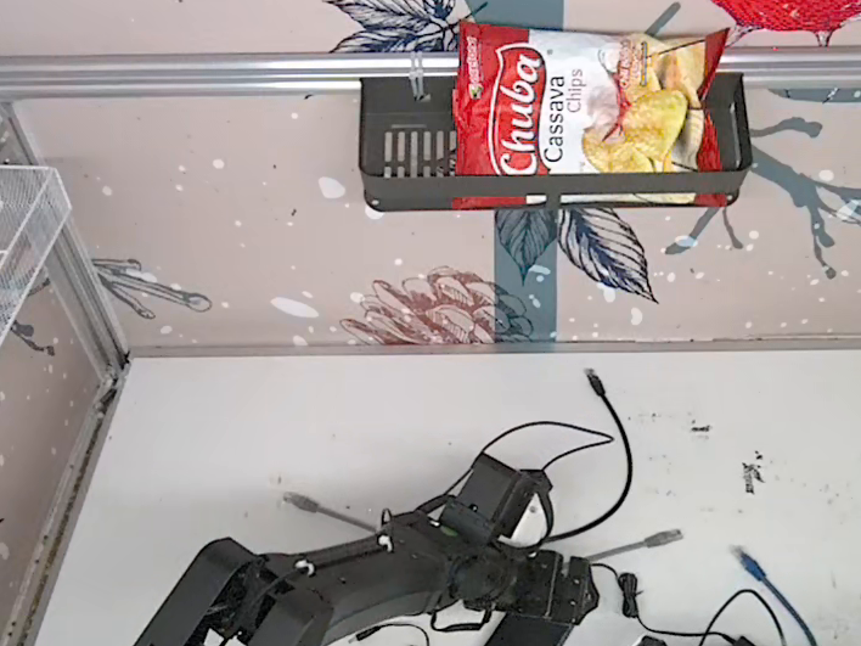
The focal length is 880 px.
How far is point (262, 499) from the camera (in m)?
1.090
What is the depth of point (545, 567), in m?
0.858
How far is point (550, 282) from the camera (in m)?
1.231
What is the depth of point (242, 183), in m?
1.105
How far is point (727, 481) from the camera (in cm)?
110.0
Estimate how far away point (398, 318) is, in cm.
126.5
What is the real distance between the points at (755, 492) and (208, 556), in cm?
74.3
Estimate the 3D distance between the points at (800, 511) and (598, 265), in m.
0.418
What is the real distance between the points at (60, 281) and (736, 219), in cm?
89.4
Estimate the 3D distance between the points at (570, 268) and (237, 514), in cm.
54.7
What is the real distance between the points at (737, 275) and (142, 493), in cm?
83.2
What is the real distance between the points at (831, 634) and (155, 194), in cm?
95.6
